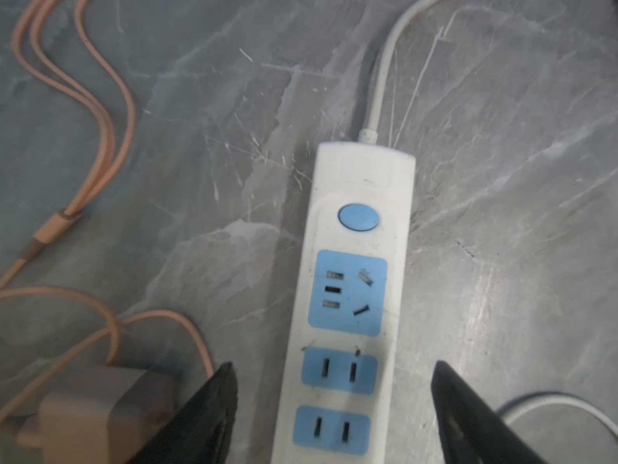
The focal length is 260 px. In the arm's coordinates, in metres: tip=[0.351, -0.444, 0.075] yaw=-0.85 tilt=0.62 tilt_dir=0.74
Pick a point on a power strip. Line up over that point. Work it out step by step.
Power strip: pixel (351, 318)
Spot straight below the gripper: (338, 353)
Offset right in the picture: about 0.006 m
Offset up in the picture: about 0.015 m
Picture right, in the arm's axes = (cos(yaw), sin(yaw)) = (cos(-0.85), sin(-0.85)) = (0.660, -0.751)
Picture up, in the arm's axes = (-sin(yaw), cos(yaw)) = (0.751, 0.660)
Move = offset right * picture right + offset up * picture up = 0.006 * (0.660, -0.751) + 0.015 * (0.751, 0.660) = (0.015, 0.005) m
New position = tip + move = (0.351, -0.444) + (0.015, 0.005) = (0.366, -0.439) m
Distance to move = sqrt(0.015^2 + 0.005^2) = 0.016 m
Lined up before the move (within 0.02 m)? 0.016 < 0.02, so yes
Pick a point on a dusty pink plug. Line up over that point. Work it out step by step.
Dusty pink plug: pixel (93, 407)
Spot straight below the gripper: (338, 353)
Offset right in the picture: about -0.106 m
Offset up in the picture: about -0.020 m
Picture right, in the arm's axes = (cos(yaw), sin(yaw)) = (cos(-0.85), sin(-0.85)) = (0.660, -0.751)
Picture up, in the arm's axes = (-sin(yaw), cos(yaw)) = (0.751, 0.660)
Move = offset right * picture right + offset up * picture up = -0.106 * (0.660, -0.751) + (-0.020) * (0.751, 0.660) = (-0.085, 0.066) m
New position = tip + move = (0.351, -0.444) + (-0.085, 0.066) = (0.266, -0.378) m
Distance to move = sqrt((-0.085)^2 + 0.066^2) = 0.108 m
Lined up before the move (within 0.02 m)? 0.108 >= 0.02, so no
